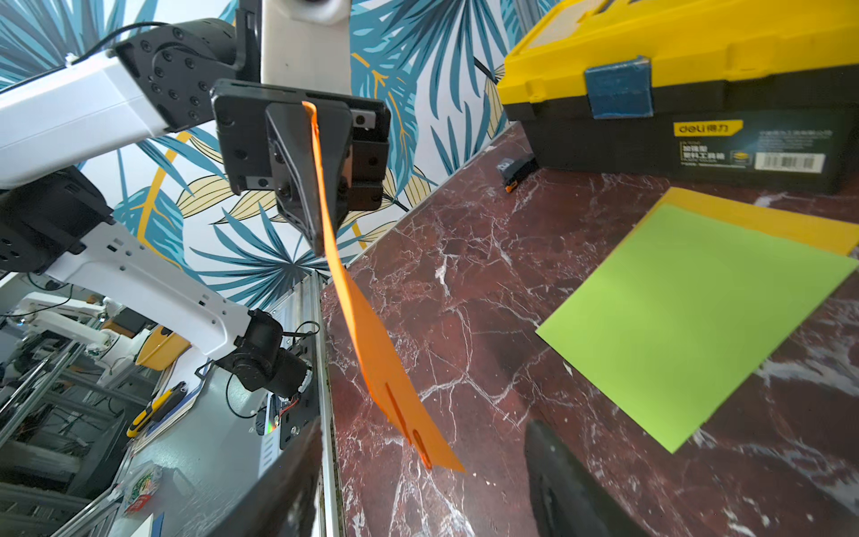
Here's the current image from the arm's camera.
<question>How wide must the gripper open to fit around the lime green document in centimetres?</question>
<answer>20.9</answer>
